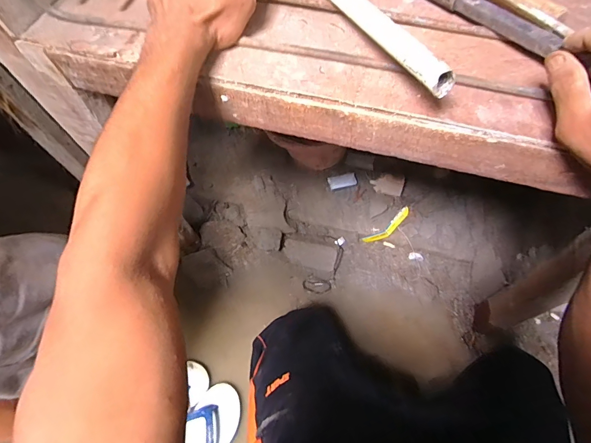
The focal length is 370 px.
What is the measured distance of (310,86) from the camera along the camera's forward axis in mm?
369

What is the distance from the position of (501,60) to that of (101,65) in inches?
17.09

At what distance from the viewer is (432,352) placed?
86.4cm

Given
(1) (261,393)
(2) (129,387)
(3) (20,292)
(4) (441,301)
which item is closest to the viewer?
(2) (129,387)

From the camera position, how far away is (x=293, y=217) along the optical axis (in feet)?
3.30

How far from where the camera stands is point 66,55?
44.6 cm

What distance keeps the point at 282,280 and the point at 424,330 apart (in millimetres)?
374

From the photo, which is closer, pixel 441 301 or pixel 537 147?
pixel 537 147

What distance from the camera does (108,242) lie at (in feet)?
0.89

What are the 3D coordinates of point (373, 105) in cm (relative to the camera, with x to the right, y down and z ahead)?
(7.5, -11.1, 35.3)

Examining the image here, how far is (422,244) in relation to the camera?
0.93 meters

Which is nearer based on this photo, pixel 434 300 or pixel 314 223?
pixel 434 300

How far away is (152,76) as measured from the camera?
13.18 inches

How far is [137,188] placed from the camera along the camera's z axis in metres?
0.29

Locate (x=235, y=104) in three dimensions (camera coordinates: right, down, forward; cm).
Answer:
(-6.6, -13.0, 41.9)

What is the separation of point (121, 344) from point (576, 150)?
0.36m

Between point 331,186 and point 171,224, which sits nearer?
point 171,224

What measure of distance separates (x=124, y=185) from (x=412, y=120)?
0.26 metres

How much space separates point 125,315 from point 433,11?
0.41 meters

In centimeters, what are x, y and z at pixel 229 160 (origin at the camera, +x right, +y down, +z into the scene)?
(-18.7, -17.6, 109.1)

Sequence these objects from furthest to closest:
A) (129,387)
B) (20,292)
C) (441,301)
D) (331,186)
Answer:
(331,186) → (441,301) → (20,292) → (129,387)

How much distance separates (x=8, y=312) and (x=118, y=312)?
0.588ft

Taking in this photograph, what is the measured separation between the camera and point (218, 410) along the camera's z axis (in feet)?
2.76
